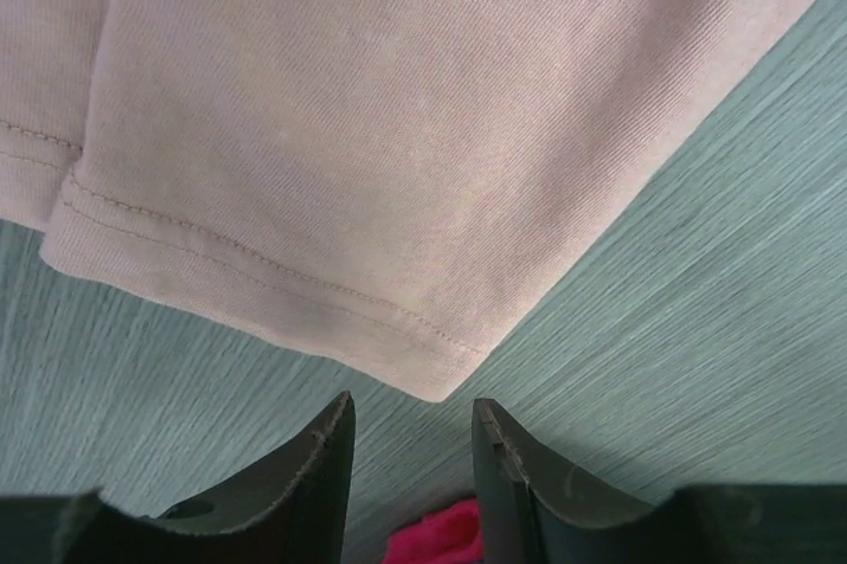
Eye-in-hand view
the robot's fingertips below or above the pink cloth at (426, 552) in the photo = above
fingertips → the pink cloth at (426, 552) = 14 centimetres
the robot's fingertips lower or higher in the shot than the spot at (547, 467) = higher
